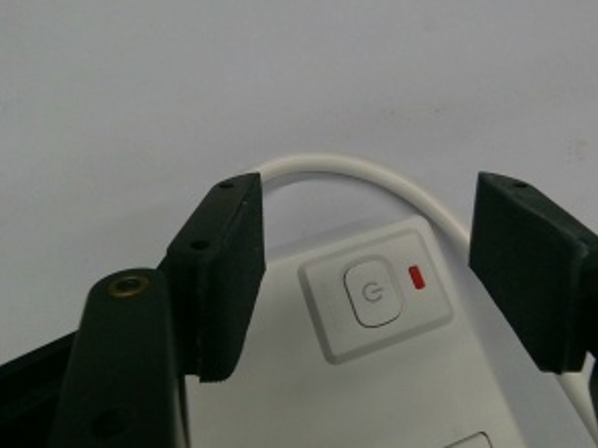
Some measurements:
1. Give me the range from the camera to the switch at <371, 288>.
12.5 cm.
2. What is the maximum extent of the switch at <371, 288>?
1.8 cm.
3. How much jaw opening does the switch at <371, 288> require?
1.2 cm.
